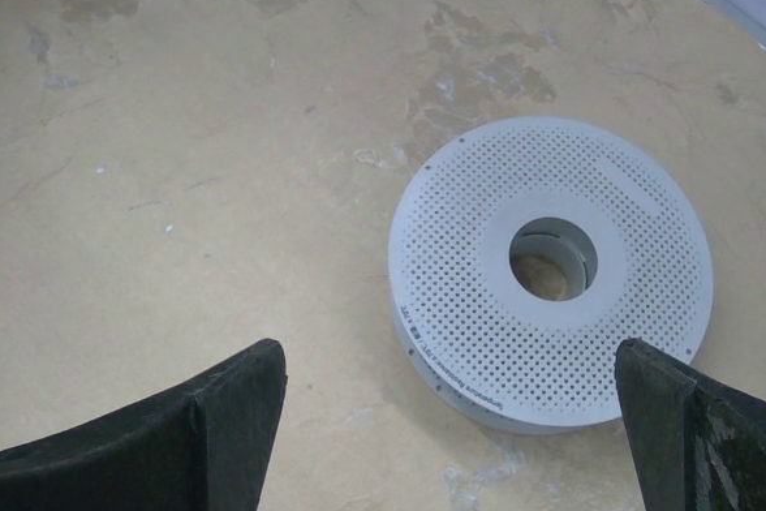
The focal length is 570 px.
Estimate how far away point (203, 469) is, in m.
0.10
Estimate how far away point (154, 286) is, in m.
0.38
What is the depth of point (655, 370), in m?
0.12
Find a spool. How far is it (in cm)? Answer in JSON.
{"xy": [550, 253], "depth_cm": 40.3}
